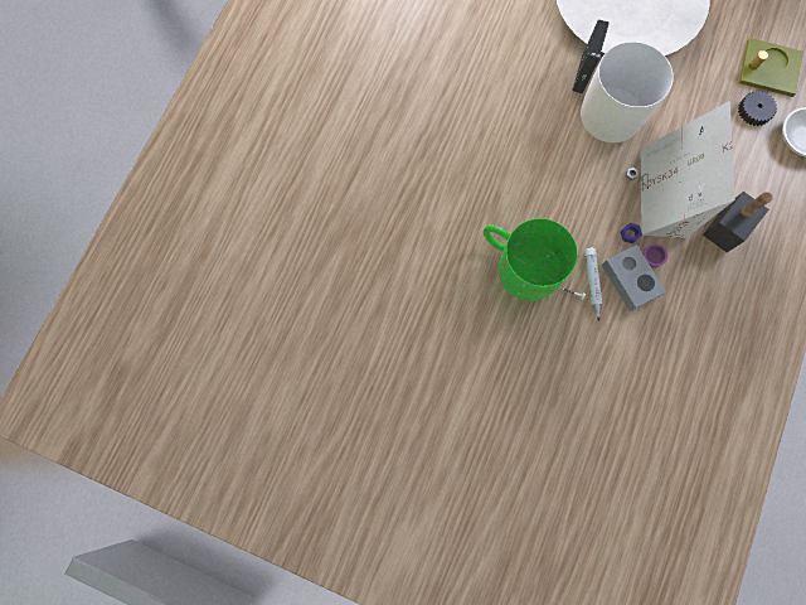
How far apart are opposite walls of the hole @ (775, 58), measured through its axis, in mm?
40
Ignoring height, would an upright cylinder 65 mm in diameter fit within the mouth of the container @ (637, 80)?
yes
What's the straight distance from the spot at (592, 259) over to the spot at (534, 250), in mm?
84
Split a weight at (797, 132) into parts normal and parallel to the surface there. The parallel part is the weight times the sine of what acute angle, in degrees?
1
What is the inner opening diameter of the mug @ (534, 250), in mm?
95
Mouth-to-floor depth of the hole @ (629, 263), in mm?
8
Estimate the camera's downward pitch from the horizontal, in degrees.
76
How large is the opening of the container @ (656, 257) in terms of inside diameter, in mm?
28
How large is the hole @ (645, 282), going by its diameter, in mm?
26
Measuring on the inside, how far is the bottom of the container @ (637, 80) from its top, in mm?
106
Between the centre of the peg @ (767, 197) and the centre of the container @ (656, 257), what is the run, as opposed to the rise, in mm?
130
